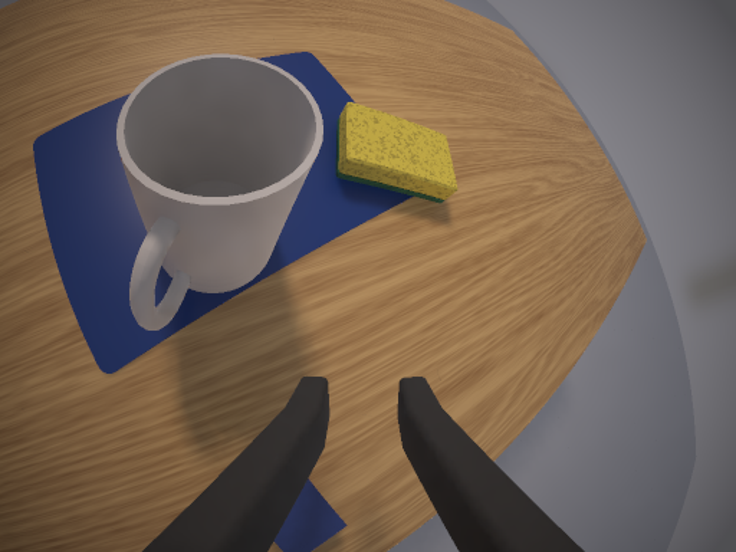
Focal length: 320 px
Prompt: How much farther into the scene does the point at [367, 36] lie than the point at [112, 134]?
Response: ~17.4 cm.

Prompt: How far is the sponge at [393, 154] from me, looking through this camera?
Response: ~24.7 cm.

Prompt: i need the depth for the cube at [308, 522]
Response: ~13.1 cm.

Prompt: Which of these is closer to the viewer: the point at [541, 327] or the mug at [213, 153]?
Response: The mug at [213, 153].

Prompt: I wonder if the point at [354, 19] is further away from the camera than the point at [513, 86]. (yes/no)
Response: No.

